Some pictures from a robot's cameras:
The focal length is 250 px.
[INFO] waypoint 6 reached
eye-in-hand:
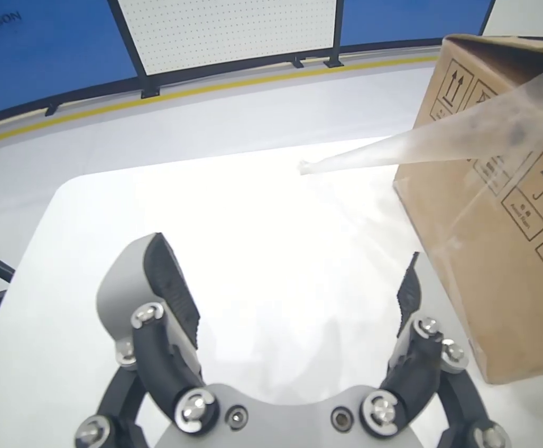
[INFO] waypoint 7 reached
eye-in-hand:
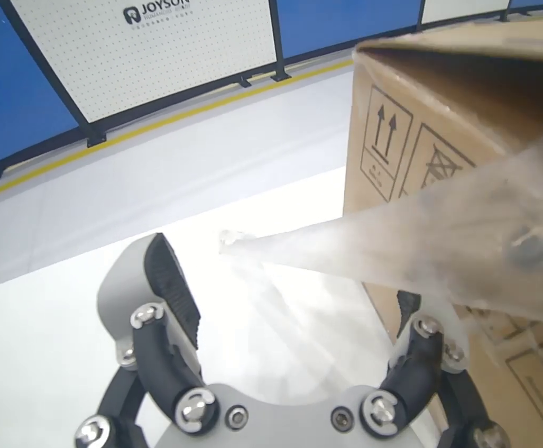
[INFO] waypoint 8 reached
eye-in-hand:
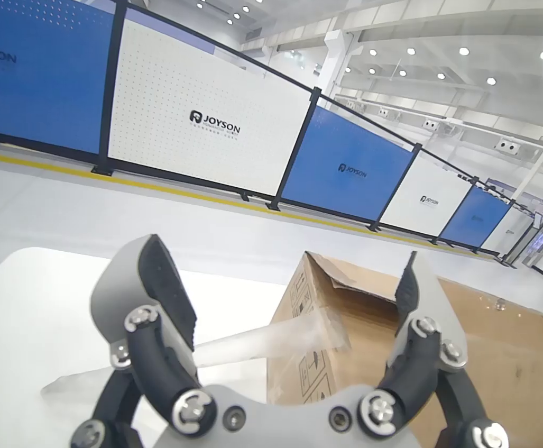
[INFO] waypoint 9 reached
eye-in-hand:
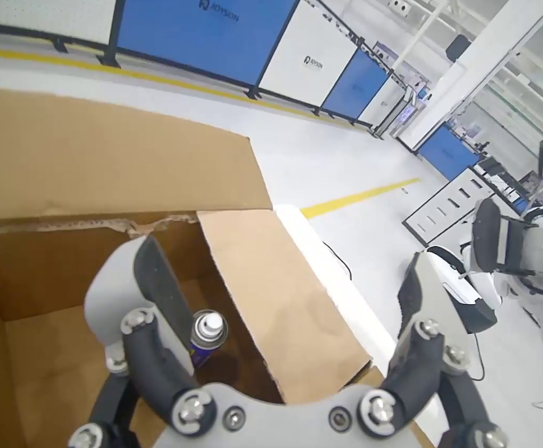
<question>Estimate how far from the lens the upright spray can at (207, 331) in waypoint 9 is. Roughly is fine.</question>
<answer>roughly 265 millimetres</answer>
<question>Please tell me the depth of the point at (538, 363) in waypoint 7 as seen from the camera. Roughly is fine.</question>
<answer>roughly 65 millimetres</answer>
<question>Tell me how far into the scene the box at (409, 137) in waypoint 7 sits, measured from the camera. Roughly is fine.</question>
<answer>roughly 107 millimetres</answer>
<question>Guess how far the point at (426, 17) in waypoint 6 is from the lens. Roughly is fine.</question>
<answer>roughly 1958 millimetres</answer>
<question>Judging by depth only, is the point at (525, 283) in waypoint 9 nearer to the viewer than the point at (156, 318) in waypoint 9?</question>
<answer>no</answer>
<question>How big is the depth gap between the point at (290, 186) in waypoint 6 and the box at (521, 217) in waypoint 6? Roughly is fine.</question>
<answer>roughly 190 millimetres</answer>
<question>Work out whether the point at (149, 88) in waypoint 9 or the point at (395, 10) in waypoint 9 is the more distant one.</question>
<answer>the point at (395, 10) in waypoint 9</answer>
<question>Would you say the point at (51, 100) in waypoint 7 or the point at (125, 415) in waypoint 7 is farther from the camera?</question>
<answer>the point at (51, 100) in waypoint 7</answer>
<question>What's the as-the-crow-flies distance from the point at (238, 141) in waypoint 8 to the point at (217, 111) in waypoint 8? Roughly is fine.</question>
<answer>roughly 285 millimetres</answer>
